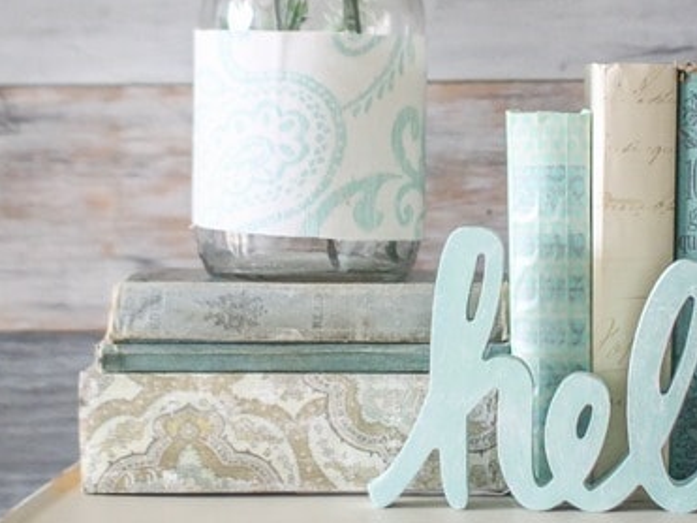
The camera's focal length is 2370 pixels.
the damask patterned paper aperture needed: 118 mm
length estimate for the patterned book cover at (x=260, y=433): 204 mm
